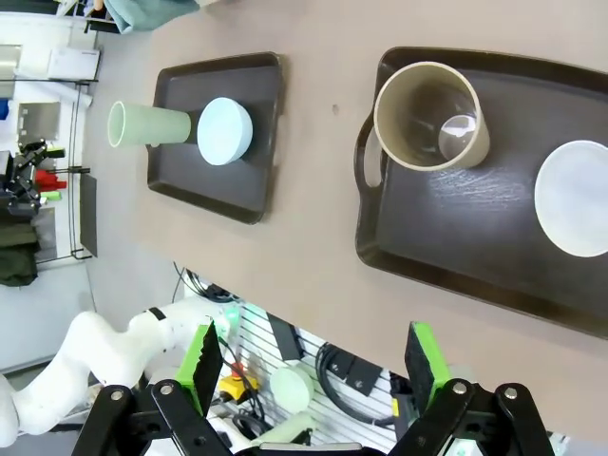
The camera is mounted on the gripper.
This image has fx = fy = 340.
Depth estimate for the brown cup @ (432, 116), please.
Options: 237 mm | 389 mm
389 mm
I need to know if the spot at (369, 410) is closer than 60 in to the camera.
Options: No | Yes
Yes
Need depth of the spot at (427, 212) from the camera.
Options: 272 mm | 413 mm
413 mm
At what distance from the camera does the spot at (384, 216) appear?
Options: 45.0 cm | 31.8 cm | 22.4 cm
45.0 cm
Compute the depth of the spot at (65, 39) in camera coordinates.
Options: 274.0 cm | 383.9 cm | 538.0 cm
274.0 cm
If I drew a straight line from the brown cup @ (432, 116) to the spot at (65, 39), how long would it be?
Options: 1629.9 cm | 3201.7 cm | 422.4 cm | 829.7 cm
422.4 cm
